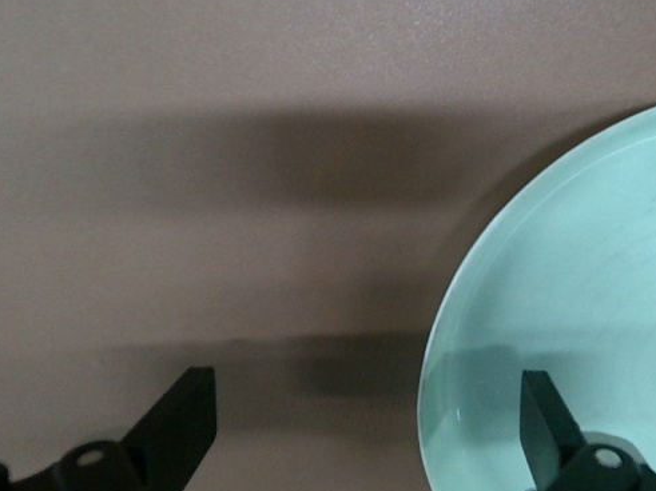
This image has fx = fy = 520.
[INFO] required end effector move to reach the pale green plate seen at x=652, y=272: 3.4 in right / 1.4 in up / 0.1 in back
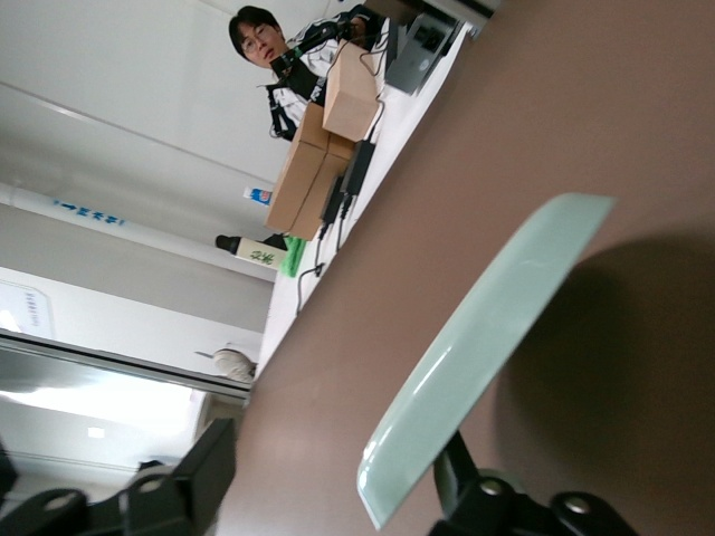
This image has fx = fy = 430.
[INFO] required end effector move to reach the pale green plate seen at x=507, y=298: 2.5 in right / 2.1 in up / 0.1 in back
